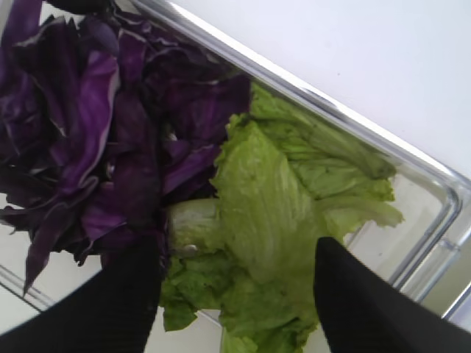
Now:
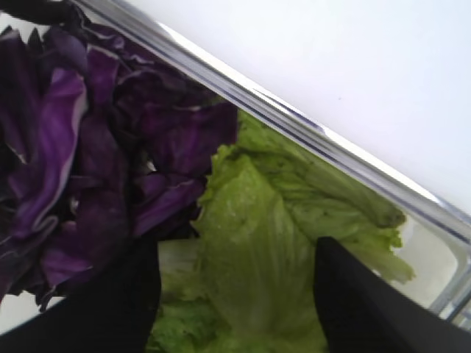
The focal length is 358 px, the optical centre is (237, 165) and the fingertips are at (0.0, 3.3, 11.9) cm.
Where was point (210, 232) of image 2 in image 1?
[225, 188]
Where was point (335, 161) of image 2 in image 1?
[337, 124]
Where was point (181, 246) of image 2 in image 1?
[202, 204]
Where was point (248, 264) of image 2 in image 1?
[261, 213]
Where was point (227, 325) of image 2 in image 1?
[243, 270]
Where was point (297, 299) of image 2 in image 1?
[304, 243]
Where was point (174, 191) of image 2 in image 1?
[196, 154]
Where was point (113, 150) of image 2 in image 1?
[144, 119]
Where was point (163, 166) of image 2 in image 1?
[185, 134]
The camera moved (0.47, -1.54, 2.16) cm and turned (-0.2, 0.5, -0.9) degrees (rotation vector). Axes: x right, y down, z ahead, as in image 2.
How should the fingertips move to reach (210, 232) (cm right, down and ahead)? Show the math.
In image 1: (225, 188)
Lens distortion: small
Corrected for the turn = (225, 188) rotated by (0.2, -0.5, 0.9) degrees = (222, 187)
Parallax in y = 187 - 232 = -45 px
Pixels from centre = 187 - 165 = 22 px
Depth = (focal length * move down - pixels from centre * move ahead) / parallax = (358 * (-1.54) - 22 * 2.16) / (-45) = (-551.32 - 47.52) / (-45) = -598.84 / (-45) = 13.3 cm
Right of the camera = (x - centre x) * depth / focal length = (210 - 237) * 13.3 / 358 = -1.0 cm
Down from the camera = (y - centre y) * depth / focal length = (232 - 165) * 13.3 / 358 = 2.5 cm
From the fingertips = (right, down, depth) - fingertips = (-1.0, 2.5, 13.3) - (0.0, 3.3, 11.9) = (-1.0, -0.8, 1.4) cm
Between the fingers? no
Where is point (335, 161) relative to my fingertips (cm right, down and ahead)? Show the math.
In image 1: (337, 124)
Lens distortion: small
Corrected for the turn = (337, 124) rotated by (0.2, -0.5, 0.9) degrees = (334, 124)
Parallax in y = 124 - 161 = -37 px
Pixels from centre = 124 - 165 = -41 px
Depth = (focal length * move down - pixels from centre * move ahead) / parallax = (358 * (-1.54) - (-41) * 2.16) / (-37) = (-551.32 - (-88.56)) / (-37) = -462.76 / (-37) = 12.5 cm
Right of the camera = (x - centre x) * depth / focal length = (335 - 237) * 12.5 / 358 = 3.4 cm
Down from the camera = (y - centre y) * depth / focal length = (161 - 165) * 12.5 / 358 = -0.1 cm
From the fingertips = (right, down, depth) - fingertips = (3.4, -0.1, 12.5) - (0.0, 3.3, 11.9) = (3.4, -3.4, 0.6) cm
Between the fingers? no
